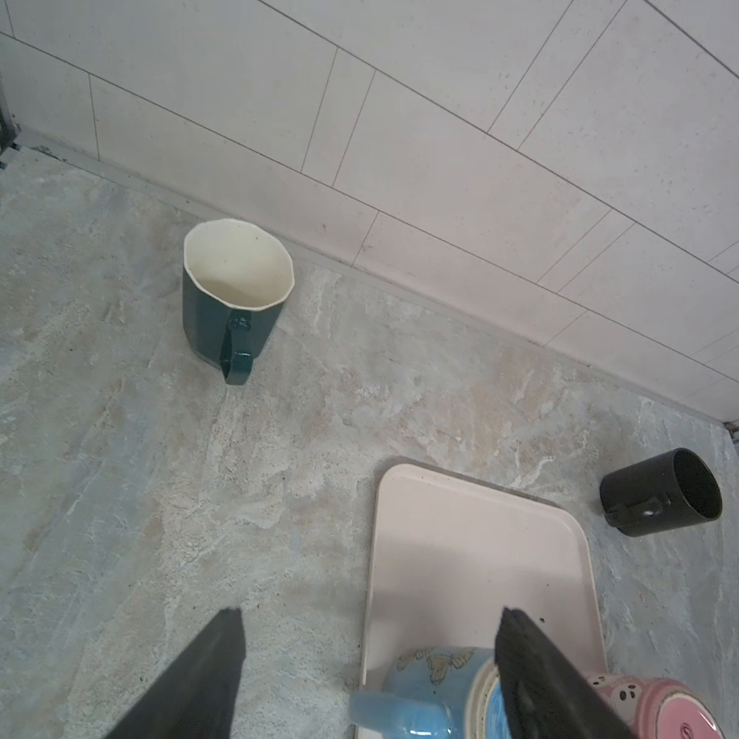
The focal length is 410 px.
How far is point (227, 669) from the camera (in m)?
0.079
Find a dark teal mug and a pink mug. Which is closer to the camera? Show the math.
Dark teal mug: at (236, 281), depth ≈ 38.0 cm
Pink mug: at (655, 704), depth ≈ 29.9 cm
Comparison: 29.9 < 38.0
Answer: pink mug
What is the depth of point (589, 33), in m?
0.345
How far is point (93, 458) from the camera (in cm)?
32.4
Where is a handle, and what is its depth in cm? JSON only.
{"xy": [236, 358], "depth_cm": 30.6}
